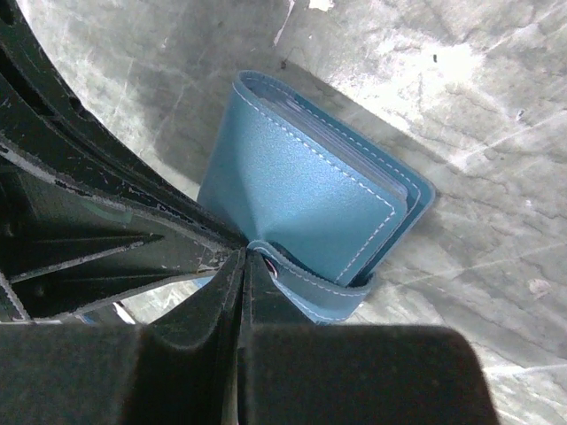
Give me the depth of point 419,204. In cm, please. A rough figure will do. The camera is 12 centimetres from point 419,204.
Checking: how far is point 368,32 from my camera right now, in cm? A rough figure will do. Roughly 12 centimetres.
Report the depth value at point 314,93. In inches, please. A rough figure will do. About 5 inches from the camera.
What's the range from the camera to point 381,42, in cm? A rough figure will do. The depth is 12 centimetres.
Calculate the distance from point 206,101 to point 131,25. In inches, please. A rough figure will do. Roughly 2 inches.
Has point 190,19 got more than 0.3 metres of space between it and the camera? No
